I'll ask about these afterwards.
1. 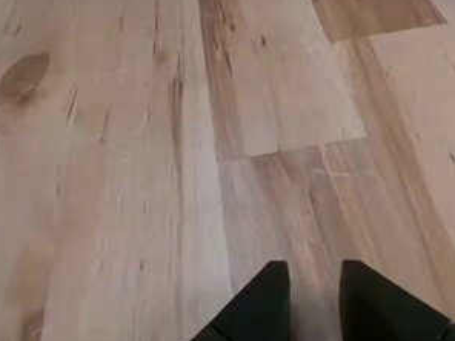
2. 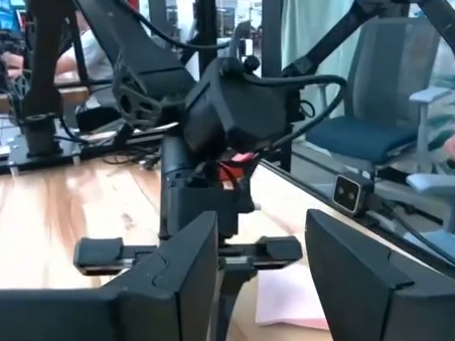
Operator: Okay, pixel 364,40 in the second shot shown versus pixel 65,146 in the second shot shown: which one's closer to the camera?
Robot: pixel 65,146 in the second shot shown
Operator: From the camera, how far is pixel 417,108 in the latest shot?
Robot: about 1.921 m
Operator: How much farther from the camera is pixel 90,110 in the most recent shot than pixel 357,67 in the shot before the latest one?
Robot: 0.498 m
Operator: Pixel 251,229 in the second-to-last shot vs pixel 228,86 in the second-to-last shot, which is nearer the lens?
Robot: pixel 251,229 in the second-to-last shot
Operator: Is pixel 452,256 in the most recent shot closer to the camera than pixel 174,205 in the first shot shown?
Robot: no
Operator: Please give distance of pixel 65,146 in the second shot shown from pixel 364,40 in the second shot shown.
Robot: about 1.958 m
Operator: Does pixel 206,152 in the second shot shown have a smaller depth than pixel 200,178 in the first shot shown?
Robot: no
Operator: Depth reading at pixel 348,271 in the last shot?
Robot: about 0.074 m
